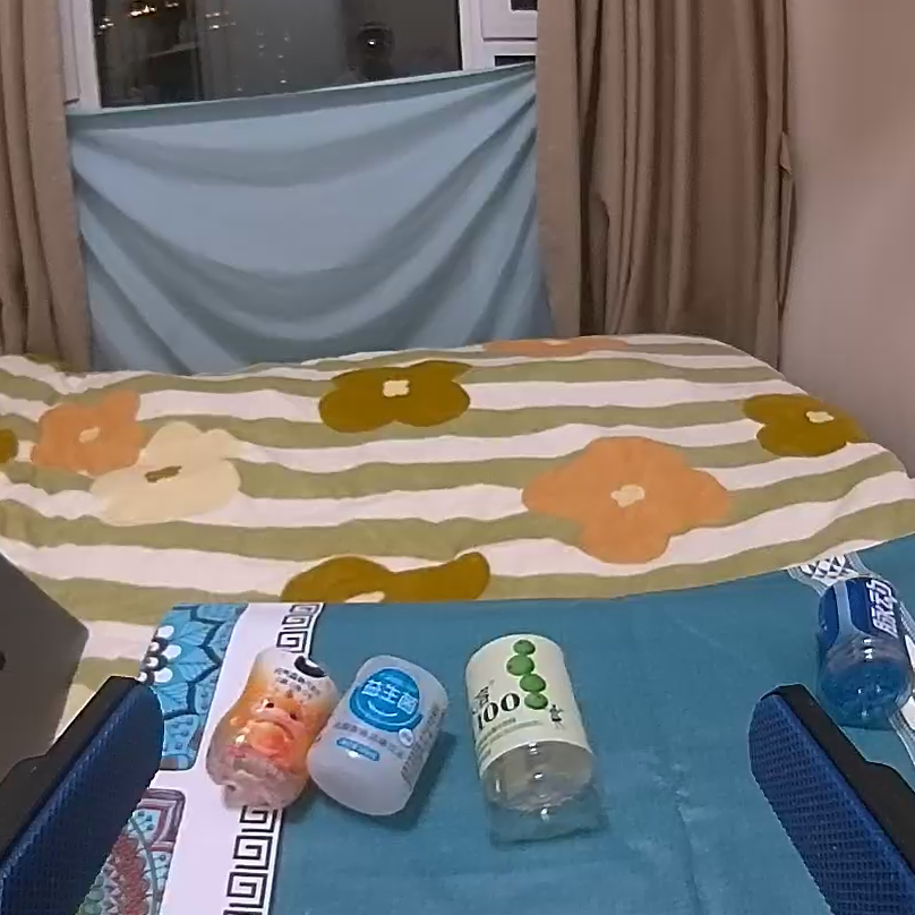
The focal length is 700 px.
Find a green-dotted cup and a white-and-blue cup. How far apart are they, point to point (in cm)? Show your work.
Green-dotted cup: at (532, 735), depth: about 34.1 cm
White-and-blue cup: at (376, 735), depth: about 34.9 cm
Offset in the image plane: about 8.1 cm
Depth offset = 34.9 - 34.1 = 0.8 cm
Total distance = sqrt(offset in the image plane^2 + depth offset^2) = sqrt(8.1^2 + 0.8^2) = 8.1 cm
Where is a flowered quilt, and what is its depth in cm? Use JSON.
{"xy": [351, 471], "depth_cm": 103.4}
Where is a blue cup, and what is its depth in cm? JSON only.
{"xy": [863, 649], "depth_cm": 37.3}
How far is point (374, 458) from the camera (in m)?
1.063
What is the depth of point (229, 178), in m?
1.418
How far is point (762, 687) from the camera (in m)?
0.428
